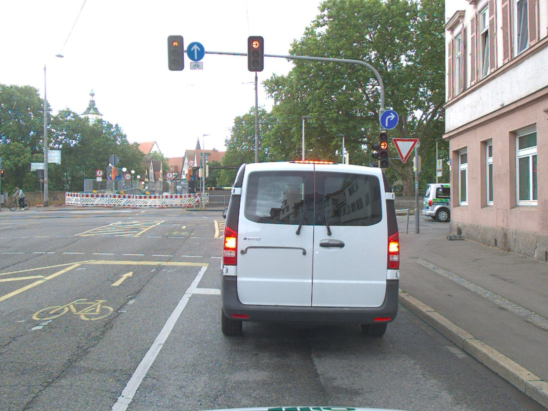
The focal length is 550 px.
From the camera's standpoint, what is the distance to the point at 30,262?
38.8 ft

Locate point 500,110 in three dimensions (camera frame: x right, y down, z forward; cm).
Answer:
(590, -235, 1427)

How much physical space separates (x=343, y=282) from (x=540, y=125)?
890 cm

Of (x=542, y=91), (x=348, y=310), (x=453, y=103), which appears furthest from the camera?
(x=453, y=103)

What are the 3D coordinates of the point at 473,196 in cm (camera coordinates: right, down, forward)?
(611, -28, 1683)

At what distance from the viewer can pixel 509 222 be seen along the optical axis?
1409 cm

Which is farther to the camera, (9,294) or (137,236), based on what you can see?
(137,236)

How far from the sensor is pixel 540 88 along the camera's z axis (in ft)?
40.1

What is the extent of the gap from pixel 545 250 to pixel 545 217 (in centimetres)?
69

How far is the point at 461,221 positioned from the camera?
59.6 ft

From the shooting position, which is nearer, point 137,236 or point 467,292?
point 467,292

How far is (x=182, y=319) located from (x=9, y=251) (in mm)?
8807

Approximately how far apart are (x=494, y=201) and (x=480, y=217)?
106 centimetres

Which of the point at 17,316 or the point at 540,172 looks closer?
the point at 17,316

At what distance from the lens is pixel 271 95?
44843 mm

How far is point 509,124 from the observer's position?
1400cm

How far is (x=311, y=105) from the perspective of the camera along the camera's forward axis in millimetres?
41795

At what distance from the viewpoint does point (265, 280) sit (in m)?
5.45

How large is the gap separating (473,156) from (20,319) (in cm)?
1383

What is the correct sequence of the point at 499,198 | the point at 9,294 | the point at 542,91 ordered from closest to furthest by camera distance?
the point at 9,294
the point at 542,91
the point at 499,198

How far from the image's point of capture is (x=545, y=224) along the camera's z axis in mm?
12009

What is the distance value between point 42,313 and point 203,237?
1104 cm

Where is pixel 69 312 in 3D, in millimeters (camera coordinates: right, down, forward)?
(-2682, 1339, 7297)
